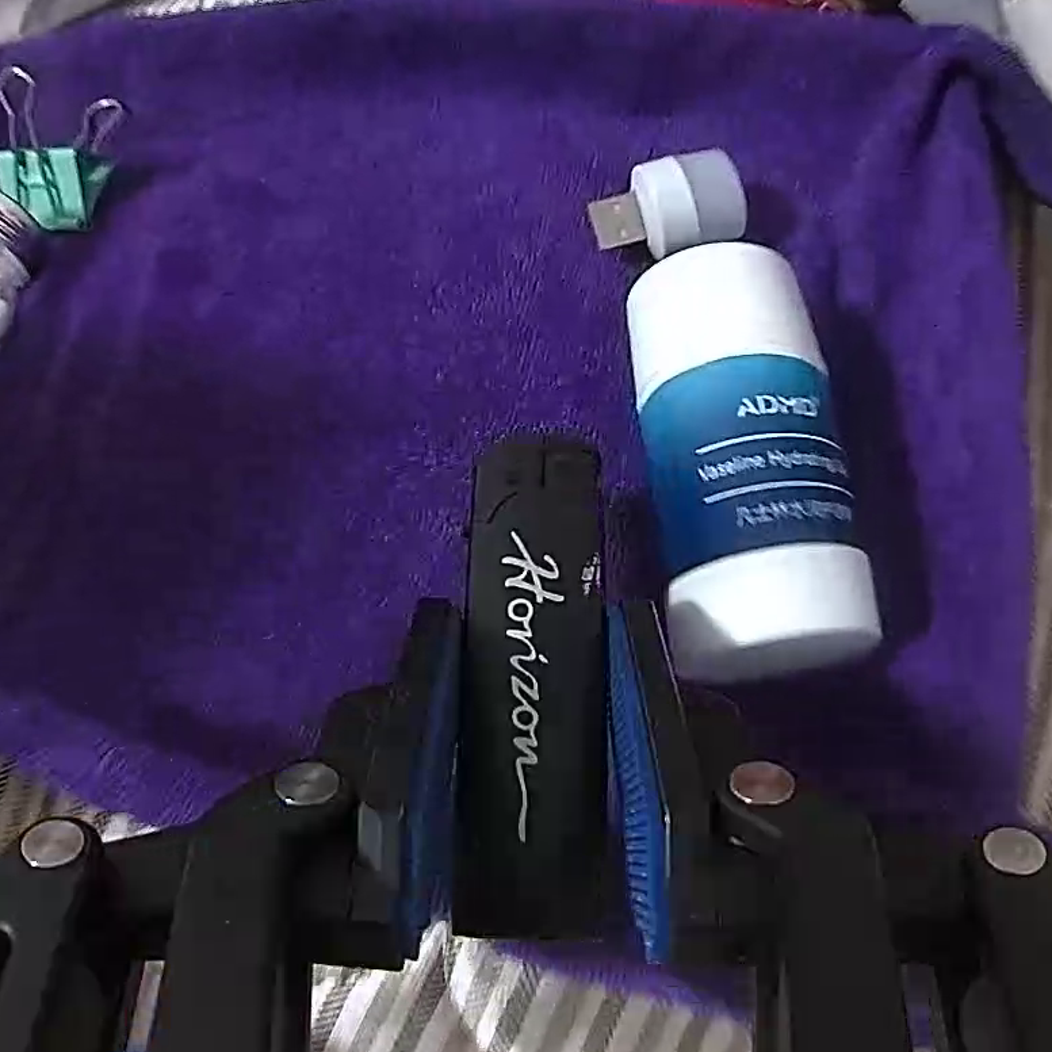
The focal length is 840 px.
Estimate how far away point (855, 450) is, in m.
0.157
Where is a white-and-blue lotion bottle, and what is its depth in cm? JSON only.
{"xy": [749, 437], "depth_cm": 13.0}
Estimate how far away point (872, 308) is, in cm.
17.3
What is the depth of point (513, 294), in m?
0.191
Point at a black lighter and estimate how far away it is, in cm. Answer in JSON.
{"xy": [528, 684], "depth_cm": 10.9}
